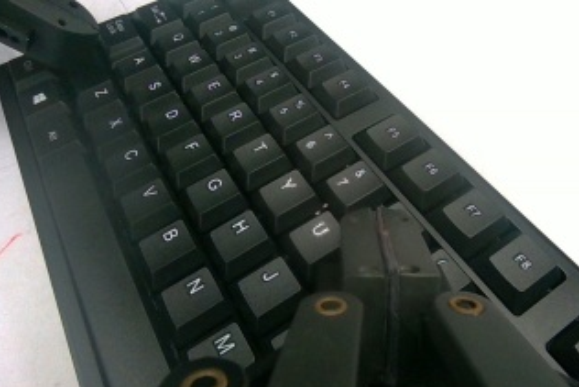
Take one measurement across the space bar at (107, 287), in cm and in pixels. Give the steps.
Real span ≈ 1.5 cm
Edge pixels: (79, 297), (130, 280)
Span in the image = √((130 − 79)² + (297 − 280)²) = 54 px
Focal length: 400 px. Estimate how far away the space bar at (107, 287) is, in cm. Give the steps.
Distance = focal length × real span / span in the image = 400 × 1.5 / 54 = 11.1 cm
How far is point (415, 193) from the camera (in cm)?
12.3
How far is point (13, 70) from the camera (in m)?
0.16
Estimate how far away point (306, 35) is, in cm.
16.3
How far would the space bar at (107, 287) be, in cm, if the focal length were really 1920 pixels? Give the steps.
Distance = focal length × real span / span in the image = 1920 × 1.5 / 54 = 53.3 cm
